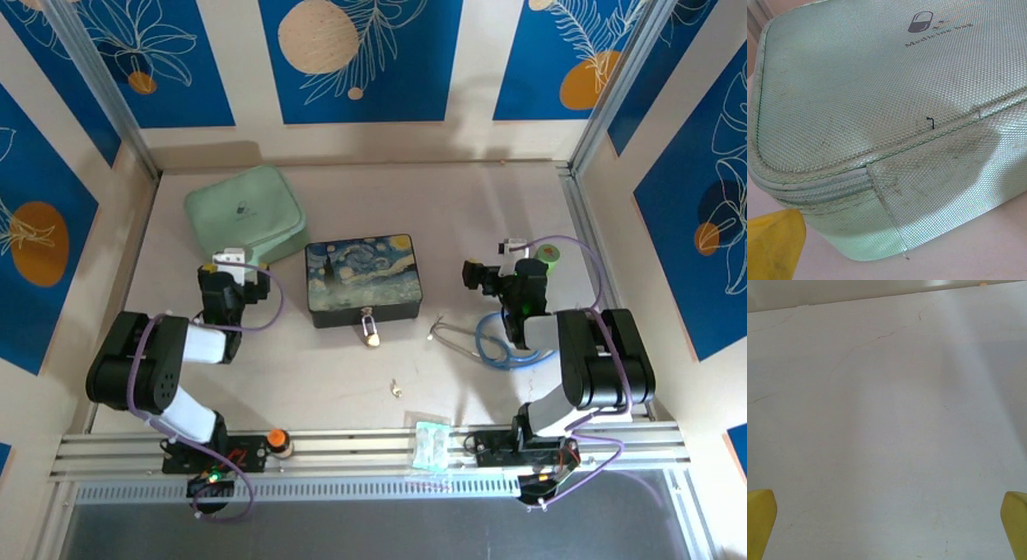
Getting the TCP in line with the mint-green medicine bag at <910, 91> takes 8 mm left and 34 mm up.
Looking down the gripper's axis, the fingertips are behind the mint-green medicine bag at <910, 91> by 53 mm.
